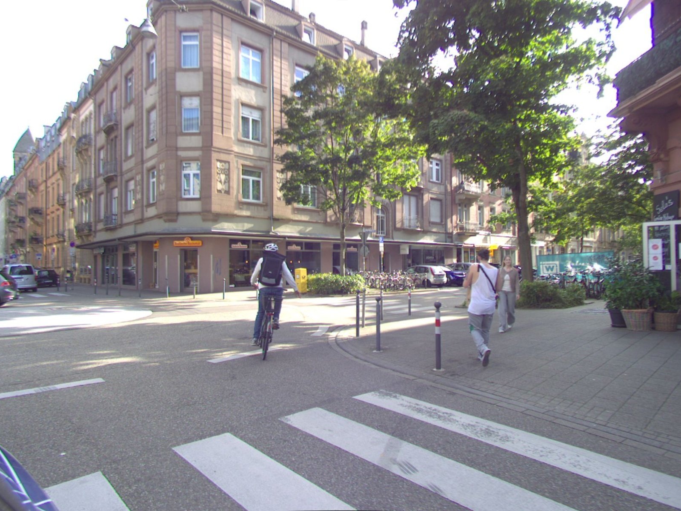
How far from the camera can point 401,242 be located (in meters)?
32.1

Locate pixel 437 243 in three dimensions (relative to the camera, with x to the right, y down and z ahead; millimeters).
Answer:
(8053, -964, 35239)

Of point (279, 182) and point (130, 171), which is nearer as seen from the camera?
point (279, 182)

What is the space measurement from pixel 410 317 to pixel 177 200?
1611 centimetres

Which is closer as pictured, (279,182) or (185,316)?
(185,316)

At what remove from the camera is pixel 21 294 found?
615 inches

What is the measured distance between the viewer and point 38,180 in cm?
5449

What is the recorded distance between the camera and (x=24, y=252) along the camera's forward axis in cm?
6357

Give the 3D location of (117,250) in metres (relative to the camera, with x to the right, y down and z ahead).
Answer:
(-16.82, -0.35, 32.19)

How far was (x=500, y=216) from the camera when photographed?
38.4 m

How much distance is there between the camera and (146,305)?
16.5 m

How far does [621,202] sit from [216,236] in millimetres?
30375

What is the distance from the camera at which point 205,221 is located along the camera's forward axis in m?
23.2

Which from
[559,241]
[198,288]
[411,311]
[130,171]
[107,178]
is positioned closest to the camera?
[411,311]

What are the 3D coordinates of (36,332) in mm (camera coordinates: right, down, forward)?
(-6468, 1588, 9116)

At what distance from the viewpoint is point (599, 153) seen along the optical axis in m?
33.8

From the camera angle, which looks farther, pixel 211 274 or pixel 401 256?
pixel 401 256

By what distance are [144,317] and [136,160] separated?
18382mm

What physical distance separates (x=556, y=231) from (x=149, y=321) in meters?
49.1

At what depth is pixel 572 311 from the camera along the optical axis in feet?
38.9

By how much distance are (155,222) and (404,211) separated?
62.2 feet

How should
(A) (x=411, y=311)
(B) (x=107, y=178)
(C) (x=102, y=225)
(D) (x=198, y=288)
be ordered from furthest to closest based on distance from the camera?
(C) (x=102, y=225) → (B) (x=107, y=178) → (D) (x=198, y=288) → (A) (x=411, y=311)

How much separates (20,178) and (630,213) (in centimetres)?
8148
